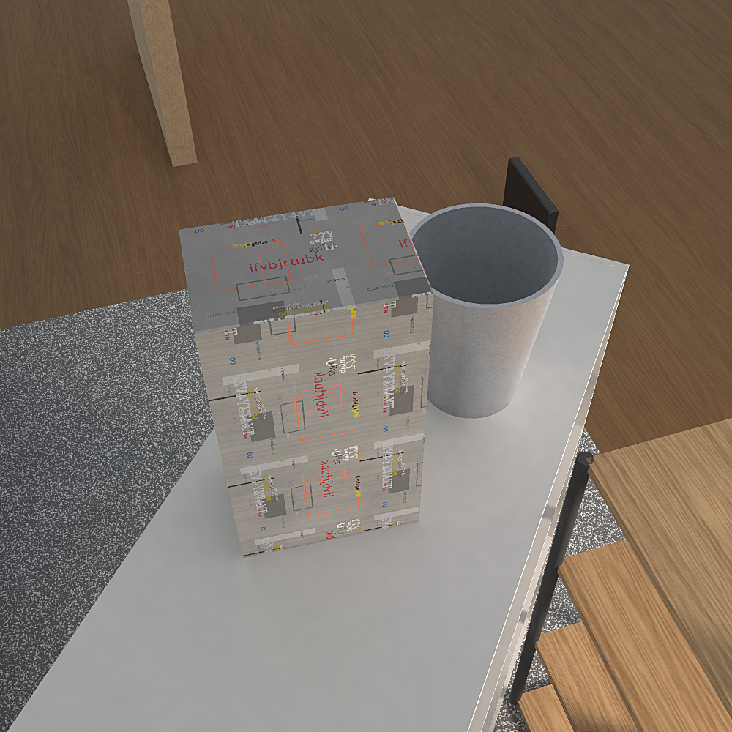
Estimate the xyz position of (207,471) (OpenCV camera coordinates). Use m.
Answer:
(-0.091, 0.060, 0.512)

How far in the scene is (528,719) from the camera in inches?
37.08

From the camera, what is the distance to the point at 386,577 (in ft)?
1.527

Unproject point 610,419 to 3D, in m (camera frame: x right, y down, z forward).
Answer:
(0.622, 0.135, 2.269)

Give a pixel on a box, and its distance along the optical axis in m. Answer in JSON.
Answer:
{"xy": [314, 368], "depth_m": 0.376}

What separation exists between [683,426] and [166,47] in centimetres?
185.0

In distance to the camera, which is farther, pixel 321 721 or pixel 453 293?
pixel 453 293

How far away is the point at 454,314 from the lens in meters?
0.459

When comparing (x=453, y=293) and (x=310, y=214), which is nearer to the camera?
(x=310, y=214)

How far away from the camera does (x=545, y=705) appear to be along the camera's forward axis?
0.951 metres

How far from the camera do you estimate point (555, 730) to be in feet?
3.064

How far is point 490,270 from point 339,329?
193mm

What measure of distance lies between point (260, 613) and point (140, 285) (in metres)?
2.280

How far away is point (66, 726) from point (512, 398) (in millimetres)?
301

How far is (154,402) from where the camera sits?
124.8cm

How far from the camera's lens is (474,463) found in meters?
0.514

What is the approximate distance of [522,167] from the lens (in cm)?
261.0

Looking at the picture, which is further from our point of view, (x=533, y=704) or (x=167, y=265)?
(x=167, y=265)
